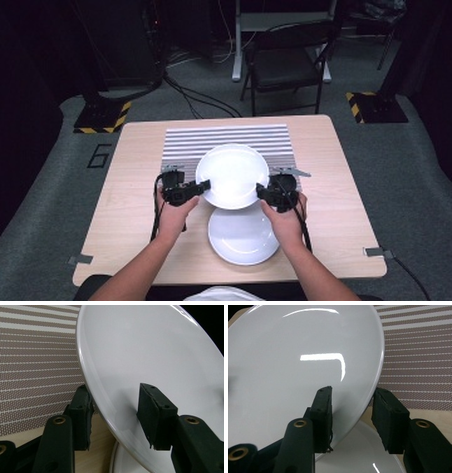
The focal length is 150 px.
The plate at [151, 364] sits 5.7 in from the camera.
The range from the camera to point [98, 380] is 3.8 in.
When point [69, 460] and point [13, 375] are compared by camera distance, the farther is point [13, 375].
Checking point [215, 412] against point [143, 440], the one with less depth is point [143, 440].
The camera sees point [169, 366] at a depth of 6.4 in.
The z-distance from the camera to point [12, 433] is 5.8 in.
